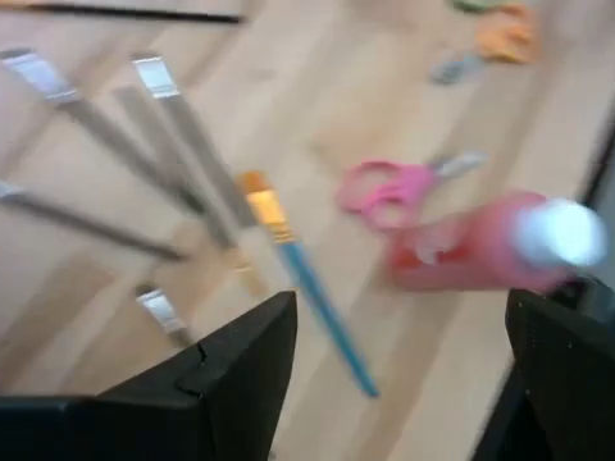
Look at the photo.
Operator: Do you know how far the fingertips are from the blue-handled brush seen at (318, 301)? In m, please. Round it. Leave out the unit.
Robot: 0.19
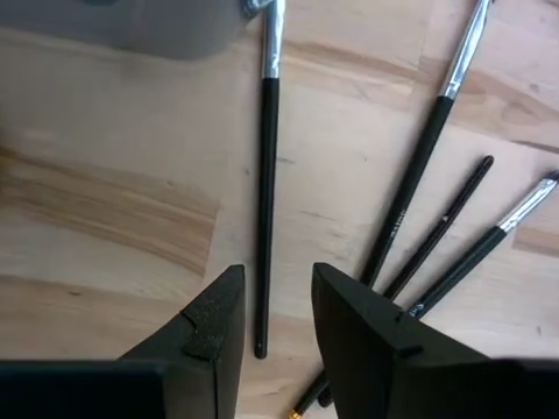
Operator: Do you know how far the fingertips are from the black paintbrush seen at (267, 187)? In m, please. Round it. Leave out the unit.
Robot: 0.04
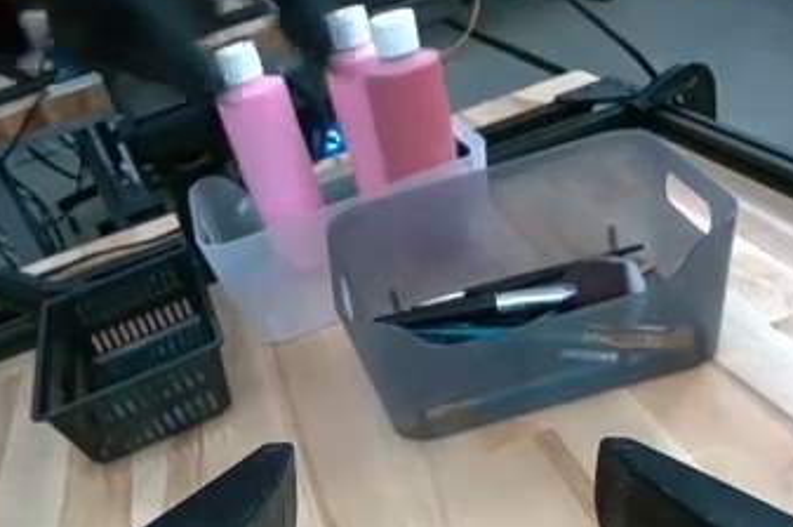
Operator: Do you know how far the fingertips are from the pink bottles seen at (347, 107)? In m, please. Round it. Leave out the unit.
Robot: 0.44
